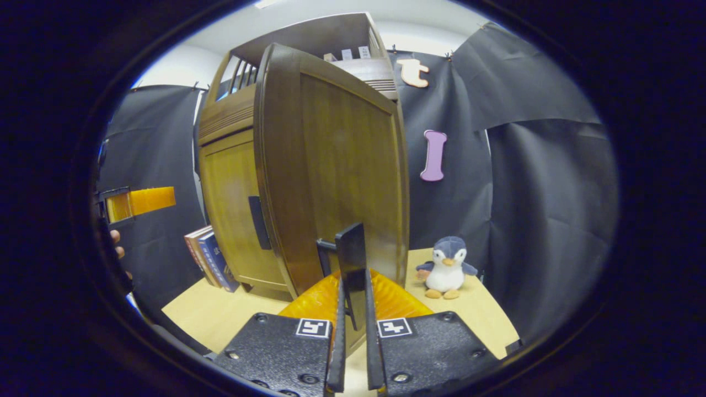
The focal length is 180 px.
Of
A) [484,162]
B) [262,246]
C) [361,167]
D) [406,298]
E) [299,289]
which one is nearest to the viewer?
[406,298]

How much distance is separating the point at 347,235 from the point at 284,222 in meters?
0.054

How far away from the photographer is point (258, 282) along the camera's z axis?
453 millimetres

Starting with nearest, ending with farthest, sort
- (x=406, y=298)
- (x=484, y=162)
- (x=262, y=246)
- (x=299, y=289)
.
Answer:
(x=406, y=298)
(x=299, y=289)
(x=262, y=246)
(x=484, y=162)

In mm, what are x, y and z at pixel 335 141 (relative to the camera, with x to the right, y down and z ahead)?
(-20, -73, 176)

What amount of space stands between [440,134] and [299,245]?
0.963m

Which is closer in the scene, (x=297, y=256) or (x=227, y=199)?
(x=297, y=256)

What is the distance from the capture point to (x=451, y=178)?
34.44 inches

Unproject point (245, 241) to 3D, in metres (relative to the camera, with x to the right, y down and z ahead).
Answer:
(-0.300, 0.121, 0.409)

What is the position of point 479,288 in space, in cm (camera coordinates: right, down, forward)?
(42.2, 32.9, 41.5)

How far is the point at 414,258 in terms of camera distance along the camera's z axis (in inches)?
31.46

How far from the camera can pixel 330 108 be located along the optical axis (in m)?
0.163

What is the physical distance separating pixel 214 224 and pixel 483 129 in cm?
120.0

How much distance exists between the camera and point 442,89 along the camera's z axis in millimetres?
737

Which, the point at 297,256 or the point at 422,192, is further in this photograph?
the point at 422,192

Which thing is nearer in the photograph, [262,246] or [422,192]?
[262,246]

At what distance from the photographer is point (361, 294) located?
125 millimetres

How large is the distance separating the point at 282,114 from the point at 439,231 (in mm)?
1063

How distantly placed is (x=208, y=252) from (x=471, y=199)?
1271mm

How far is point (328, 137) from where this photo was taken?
166 mm

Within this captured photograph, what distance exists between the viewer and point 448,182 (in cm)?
88.5

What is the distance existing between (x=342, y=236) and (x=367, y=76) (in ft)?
1.168

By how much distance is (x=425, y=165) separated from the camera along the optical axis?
0.884m
